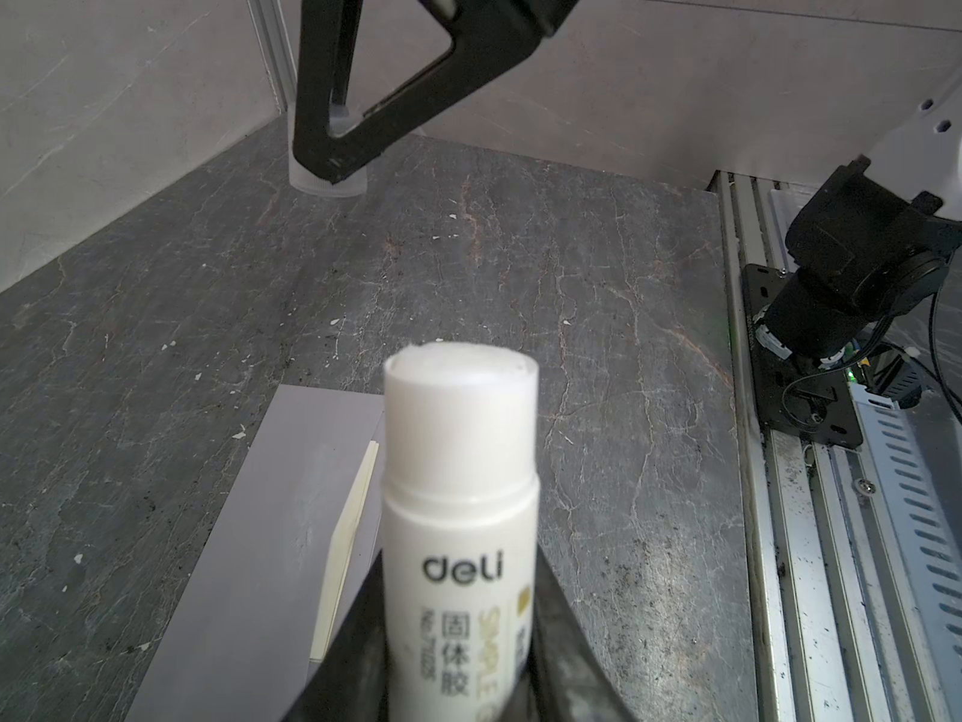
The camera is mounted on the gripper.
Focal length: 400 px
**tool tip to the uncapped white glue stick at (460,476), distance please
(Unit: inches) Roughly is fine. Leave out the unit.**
2

